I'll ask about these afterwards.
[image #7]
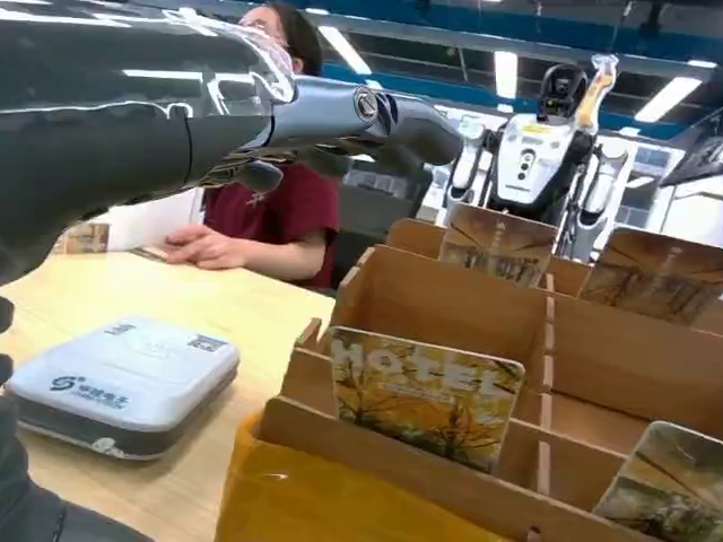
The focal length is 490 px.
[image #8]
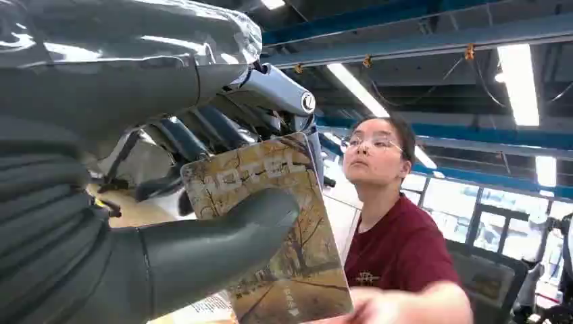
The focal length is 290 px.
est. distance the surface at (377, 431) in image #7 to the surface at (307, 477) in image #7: 27 mm
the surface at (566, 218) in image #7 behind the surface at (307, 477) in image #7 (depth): 1841 mm
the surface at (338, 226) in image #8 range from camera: 576 mm
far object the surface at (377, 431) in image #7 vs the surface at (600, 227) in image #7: the surface at (600, 227) in image #7
